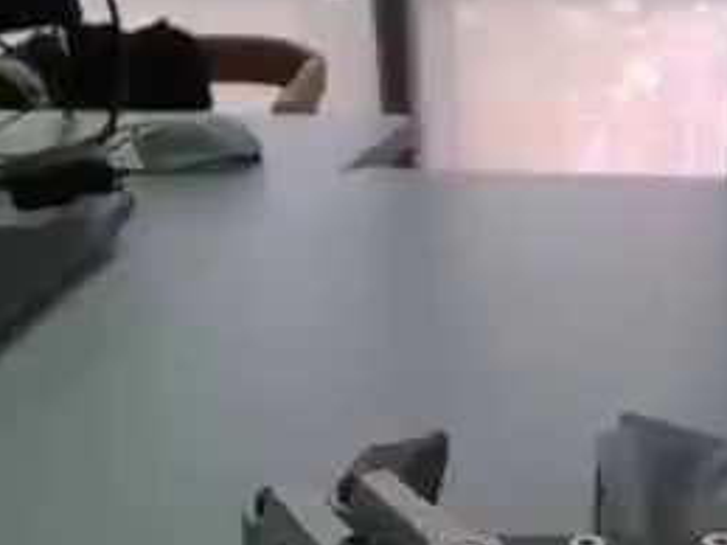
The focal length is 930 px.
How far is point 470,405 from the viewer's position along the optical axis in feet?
1.26

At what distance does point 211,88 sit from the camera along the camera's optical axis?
2.02 meters

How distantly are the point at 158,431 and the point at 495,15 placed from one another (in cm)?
152.7

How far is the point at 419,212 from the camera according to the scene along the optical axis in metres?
0.63

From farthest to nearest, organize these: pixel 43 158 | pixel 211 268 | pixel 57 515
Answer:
pixel 43 158 > pixel 211 268 > pixel 57 515

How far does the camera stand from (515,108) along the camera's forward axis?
1.82 meters

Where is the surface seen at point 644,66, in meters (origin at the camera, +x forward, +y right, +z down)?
(1.687, 0.531, -0.394)

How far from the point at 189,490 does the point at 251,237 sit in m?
0.28

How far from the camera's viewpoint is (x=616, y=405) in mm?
367

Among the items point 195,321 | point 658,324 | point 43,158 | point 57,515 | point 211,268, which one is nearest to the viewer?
point 57,515

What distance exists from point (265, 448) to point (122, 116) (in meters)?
0.70

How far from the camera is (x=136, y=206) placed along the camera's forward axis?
698 millimetres

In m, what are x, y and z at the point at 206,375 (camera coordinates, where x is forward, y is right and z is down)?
(0.438, -0.066, 0.044)

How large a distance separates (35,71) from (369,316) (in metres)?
1.40

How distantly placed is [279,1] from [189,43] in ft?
0.78

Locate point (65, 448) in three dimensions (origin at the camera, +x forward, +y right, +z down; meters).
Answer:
(0.392, -0.109, 0.066)

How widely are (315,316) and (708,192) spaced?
0.30 meters

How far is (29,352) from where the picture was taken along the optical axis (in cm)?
48.1

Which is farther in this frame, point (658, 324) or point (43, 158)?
point (43, 158)

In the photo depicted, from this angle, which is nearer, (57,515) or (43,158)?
(57,515)

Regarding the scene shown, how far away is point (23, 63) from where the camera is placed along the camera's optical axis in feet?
5.66

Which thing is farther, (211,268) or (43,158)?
(43,158)

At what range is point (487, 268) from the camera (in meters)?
0.52
